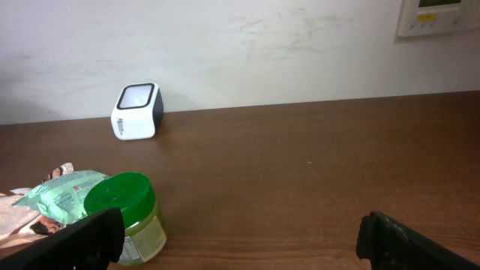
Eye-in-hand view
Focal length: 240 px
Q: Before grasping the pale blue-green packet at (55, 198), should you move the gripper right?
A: No.
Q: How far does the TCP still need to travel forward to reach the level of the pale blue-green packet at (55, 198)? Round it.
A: Approx. 16 cm.
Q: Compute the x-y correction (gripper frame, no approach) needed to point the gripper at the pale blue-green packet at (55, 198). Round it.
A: 22 cm left; 12 cm down.
